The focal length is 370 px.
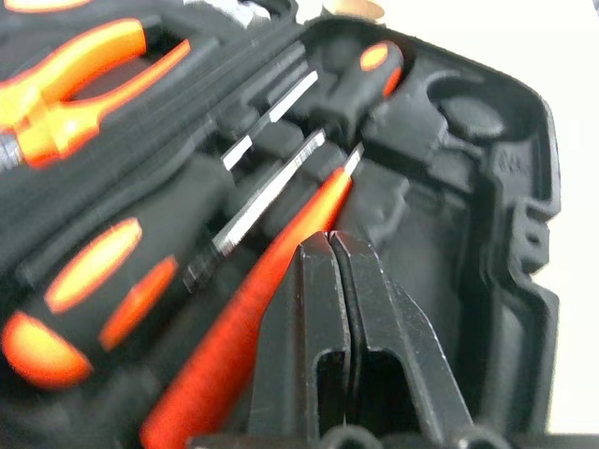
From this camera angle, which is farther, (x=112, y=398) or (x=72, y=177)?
(x=72, y=177)

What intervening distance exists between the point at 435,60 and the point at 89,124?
0.173 meters

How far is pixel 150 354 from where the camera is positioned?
9.6 cm

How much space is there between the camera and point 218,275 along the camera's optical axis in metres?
0.113

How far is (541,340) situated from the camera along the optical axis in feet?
0.337

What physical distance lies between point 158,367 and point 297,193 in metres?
0.069

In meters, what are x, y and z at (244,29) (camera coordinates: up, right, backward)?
(0.098, -0.027, -0.183)

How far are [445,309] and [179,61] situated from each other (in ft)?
0.468

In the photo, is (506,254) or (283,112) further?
(283,112)

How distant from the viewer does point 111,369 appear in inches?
3.58

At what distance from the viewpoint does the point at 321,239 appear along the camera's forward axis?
0.310 ft

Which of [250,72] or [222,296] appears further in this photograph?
[250,72]

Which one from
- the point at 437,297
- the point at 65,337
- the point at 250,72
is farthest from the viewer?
the point at 250,72

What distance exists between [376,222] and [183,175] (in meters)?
0.065

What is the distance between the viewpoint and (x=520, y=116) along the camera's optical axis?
18.5 centimetres

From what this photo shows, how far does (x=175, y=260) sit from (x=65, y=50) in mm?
102

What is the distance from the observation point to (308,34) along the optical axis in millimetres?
195

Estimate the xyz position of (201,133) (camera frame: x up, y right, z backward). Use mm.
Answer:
(34, -35, -134)

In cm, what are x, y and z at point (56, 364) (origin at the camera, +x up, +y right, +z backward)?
(-3.1, -5.5, -8.3)

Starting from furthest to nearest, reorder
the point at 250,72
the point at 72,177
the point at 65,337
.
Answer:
the point at 250,72, the point at 72,177, the point at 65,337

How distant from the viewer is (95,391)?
0.087 metres

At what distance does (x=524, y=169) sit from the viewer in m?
0.154

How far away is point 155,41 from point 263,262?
131 mm
